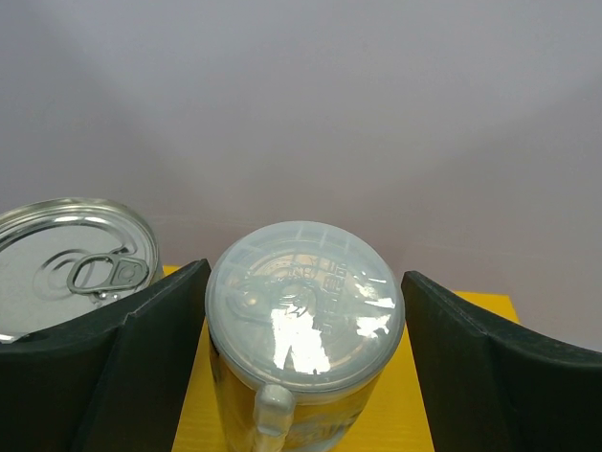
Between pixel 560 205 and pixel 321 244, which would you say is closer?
pixel 321 244

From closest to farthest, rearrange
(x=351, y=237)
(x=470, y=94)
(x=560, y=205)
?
(x=351, y=237), (x=470, y=94), (x=560, y=205)

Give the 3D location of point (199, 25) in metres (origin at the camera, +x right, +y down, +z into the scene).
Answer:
(-0.089, -0.177, 0.329)

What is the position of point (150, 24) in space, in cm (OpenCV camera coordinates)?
(-13.3, -17.8, 33.1)

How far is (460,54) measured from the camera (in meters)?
0.34

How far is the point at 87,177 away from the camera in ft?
1.47

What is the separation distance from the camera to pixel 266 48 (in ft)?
1.12

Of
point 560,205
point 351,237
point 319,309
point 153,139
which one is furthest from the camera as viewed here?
point 560,205

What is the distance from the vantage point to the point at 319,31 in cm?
32.8

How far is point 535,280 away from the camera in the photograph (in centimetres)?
54.4

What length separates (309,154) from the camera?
0.41m

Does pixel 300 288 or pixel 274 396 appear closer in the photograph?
pixel 274 396

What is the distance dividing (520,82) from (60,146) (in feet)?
1.59

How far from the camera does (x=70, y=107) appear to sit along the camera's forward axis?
15.23 inches

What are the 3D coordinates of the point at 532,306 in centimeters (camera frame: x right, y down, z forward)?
(37.4, 13.1, 59.1)

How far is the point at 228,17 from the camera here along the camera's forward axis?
32.4 centimetres

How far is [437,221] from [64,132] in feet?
1.47

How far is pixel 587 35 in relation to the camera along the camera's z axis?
0.32 m

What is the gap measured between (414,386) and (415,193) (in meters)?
0.25

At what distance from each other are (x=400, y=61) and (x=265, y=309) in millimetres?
307

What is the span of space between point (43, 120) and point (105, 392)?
1.395ft

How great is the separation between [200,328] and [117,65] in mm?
321

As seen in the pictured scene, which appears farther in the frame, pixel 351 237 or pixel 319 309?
pixel 351 237
